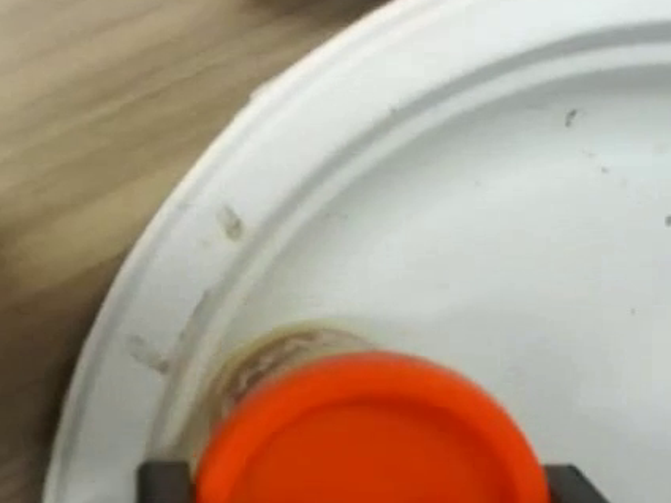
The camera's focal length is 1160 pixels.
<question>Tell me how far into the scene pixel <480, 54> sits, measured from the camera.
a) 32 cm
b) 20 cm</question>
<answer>b) 20 cm</answer>
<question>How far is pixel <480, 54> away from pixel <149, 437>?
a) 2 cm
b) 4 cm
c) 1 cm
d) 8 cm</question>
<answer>d) 8 cm</answer>
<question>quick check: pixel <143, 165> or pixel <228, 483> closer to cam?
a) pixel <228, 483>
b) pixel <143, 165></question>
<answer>a) pixel <228, 483></answer>
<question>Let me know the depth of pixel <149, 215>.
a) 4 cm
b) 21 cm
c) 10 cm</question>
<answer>b) 21 cm</answer>
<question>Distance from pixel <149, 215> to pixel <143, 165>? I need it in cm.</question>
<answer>1 cm</answer>
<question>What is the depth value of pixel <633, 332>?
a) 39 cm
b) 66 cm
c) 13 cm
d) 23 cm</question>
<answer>d) 23 cm</answer>
